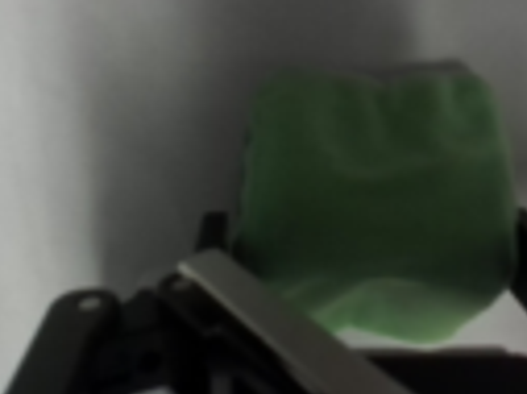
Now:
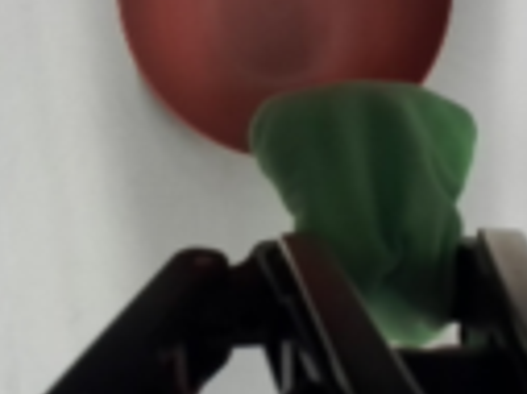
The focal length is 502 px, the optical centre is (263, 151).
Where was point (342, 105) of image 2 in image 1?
moved
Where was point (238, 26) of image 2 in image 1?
out of view
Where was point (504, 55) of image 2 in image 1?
out of view
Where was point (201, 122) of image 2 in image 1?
out of view
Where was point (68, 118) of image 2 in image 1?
out of view
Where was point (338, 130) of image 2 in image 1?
moved
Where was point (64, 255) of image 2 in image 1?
out of view
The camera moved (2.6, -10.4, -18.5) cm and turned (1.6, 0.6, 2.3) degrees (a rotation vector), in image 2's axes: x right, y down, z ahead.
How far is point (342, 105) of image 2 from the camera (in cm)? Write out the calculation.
In image 1: it moved, so can't triangulate
Estimated depth ≈ 14.1 cm
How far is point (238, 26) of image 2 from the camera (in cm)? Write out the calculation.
In image 1: out of view, so can't triangulate
Estimated depth ≈ 31.0 cm
